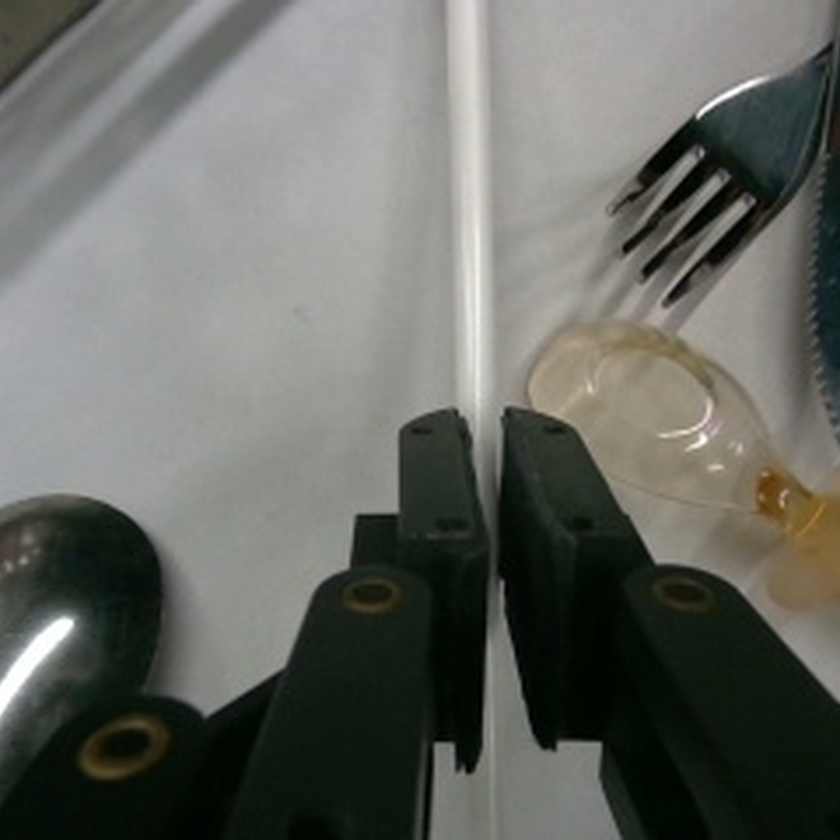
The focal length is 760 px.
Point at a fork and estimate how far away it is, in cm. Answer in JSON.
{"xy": [736, 159], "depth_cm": 14.1}
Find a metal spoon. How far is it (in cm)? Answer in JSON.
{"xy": [29, 621], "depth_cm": 11.2}
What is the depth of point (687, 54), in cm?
14.8
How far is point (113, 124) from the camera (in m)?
0.135
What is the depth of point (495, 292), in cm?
13.5
